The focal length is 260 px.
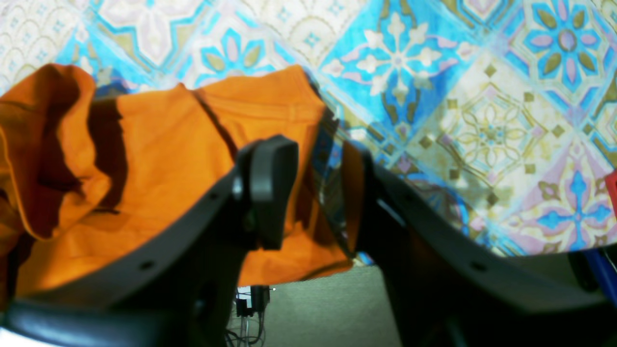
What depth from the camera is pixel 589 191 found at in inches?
7.57

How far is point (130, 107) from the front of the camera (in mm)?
197

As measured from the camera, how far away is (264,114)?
7.15 inches

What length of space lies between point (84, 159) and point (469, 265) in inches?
9.51

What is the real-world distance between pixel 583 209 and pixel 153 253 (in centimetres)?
27.5

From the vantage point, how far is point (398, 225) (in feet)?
0.25

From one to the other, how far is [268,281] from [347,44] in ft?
0.62

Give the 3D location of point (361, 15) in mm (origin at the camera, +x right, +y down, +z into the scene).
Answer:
(39, -117, 193)

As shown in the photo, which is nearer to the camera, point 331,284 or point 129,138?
point 129,138

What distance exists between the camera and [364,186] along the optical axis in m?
0.09

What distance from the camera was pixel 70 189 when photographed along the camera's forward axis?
20.1 cm

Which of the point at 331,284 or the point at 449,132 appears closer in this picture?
the point at 449,132

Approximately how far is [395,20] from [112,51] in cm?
22.3

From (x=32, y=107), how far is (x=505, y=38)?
0.34m

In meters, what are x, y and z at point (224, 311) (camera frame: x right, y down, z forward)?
(-0.026, 0.043, 0.083)

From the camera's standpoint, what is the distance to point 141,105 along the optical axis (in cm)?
19.5

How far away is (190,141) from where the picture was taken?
0.20 meters

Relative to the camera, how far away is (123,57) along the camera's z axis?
211 mm

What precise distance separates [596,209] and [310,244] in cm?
21.4

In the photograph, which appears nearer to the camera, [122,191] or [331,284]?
[122,191]

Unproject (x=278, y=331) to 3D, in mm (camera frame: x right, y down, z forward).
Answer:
(-116, 622, 1043)
